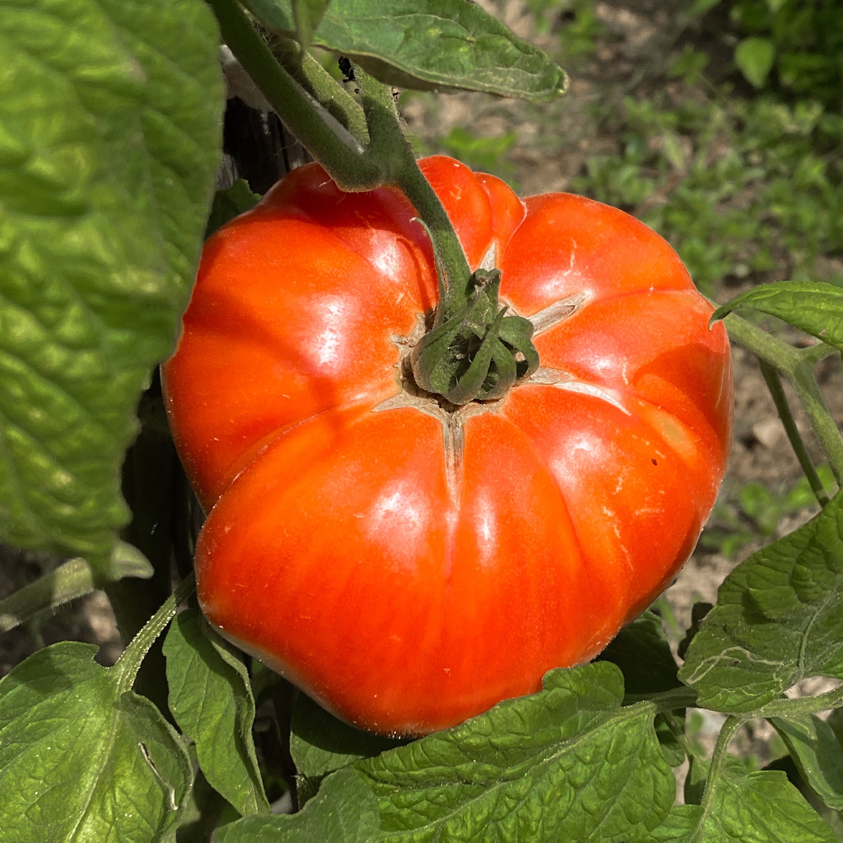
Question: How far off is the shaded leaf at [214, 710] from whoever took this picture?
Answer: 27.7 centimeters

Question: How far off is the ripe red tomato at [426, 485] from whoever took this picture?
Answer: 25.8 centimeters

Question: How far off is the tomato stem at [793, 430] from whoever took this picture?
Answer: 34.0 centimeters

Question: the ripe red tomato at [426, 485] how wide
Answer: 10.5 centimeters

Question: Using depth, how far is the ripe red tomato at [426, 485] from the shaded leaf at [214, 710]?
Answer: 6.3 centimeters

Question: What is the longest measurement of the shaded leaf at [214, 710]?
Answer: 4.1 centimeters

